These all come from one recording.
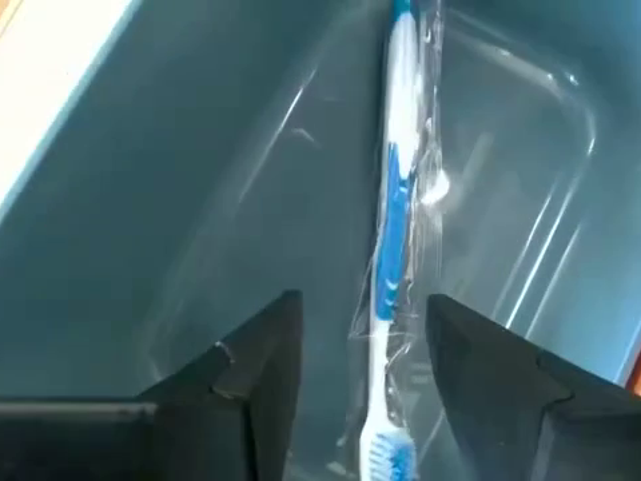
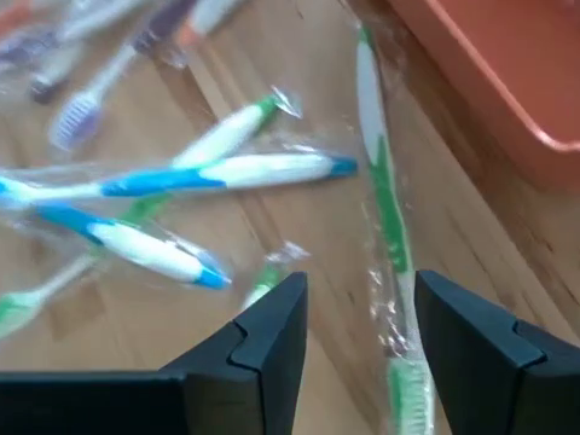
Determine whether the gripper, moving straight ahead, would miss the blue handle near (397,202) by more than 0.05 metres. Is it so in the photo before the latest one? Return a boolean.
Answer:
False
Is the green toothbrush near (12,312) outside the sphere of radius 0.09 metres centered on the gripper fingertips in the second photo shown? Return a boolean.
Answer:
True
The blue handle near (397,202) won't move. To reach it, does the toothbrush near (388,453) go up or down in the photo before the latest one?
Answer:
Up.
